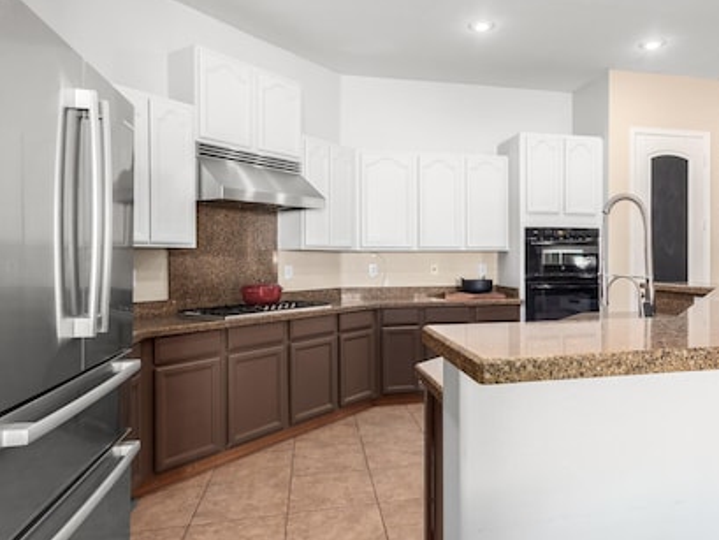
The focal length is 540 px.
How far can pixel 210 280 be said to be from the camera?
13.3 feet

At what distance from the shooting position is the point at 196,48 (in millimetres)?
3584

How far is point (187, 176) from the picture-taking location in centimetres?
350

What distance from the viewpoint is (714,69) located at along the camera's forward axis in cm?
451

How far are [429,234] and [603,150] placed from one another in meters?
1.80

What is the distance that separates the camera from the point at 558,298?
4634mm

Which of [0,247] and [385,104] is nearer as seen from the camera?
[0,247]

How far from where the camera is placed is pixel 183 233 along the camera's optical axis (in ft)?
11.5

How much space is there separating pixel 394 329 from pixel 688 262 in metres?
2.90

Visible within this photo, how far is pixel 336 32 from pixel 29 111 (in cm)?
327

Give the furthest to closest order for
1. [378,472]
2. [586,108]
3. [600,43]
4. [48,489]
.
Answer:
[586,108]
[600,43]
[378,472]
[48,489]

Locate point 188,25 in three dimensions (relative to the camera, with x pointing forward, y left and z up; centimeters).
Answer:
(394, 115, 169)

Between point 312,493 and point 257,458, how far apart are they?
27.4 inches

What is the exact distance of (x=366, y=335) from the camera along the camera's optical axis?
4451mm

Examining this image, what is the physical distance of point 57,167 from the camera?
4.72 feet

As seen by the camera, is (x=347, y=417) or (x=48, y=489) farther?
(x=347, y=417)

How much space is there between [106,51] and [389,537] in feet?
10.5

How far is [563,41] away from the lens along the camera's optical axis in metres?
4.09

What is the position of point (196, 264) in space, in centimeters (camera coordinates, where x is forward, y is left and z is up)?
(396, 111, 4)

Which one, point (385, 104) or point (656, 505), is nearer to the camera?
point (656, 505)

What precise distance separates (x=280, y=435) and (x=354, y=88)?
3176mm

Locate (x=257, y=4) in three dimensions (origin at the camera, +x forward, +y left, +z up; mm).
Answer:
(3832, 675, 1820)

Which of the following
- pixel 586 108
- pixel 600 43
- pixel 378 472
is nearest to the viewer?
pixel 378 472
